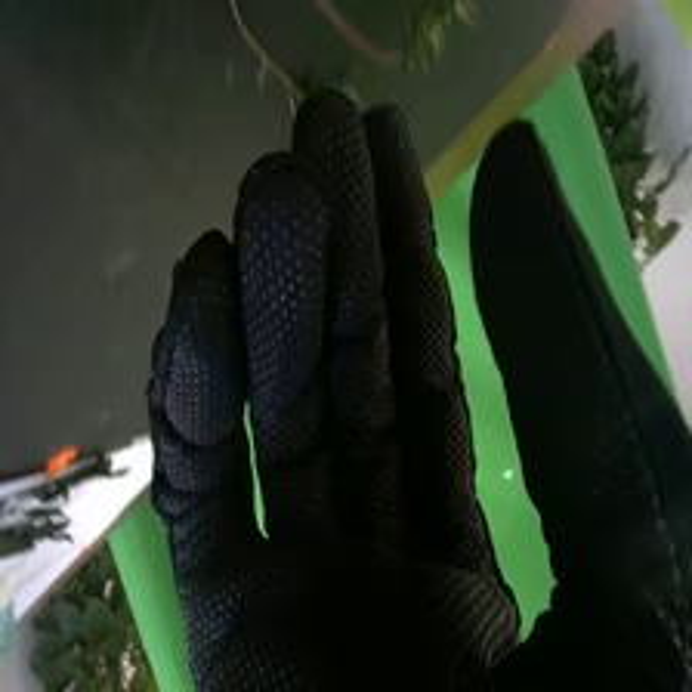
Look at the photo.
[request] How far is the point at 63,409 from the point at 585,66?
a) 100.0 inches
b) 151.7 inches
c) 230.3 inches
[reply] a
[request] How far is the point at 134,177 from the point at 72,591?
a) 267.6 inches
b) 124.0 inches
c) 1246.2 inches
d) 577.4 inches
[reply] b
[request] How far is the point at 103,186 from the point at 511,511?
a) 56.7 inches
b) 123.2 inches
[reply] a
[request] Which is nearer to the camera, would you say: the point at 134,177 or the point at 81,97?
a) the point at 134,177
b) the point at 81,97
[reply] b
[request] how far past the point at 103,186 is the point at 585,66, depth-wise
a) 26.9 inches
b) 74.2 inches
c) 44.6 inches
[reply] b
[request] Who is nearer to the camera, the point at 72,591 or the point at 511,511?
a) the point at 72,591
b) the point at 511,511
[reply] b
[request] Guess how far the point at 63,409 is from the lens.
a) 5.0 inches
b) 7.2 inches
[reply] b
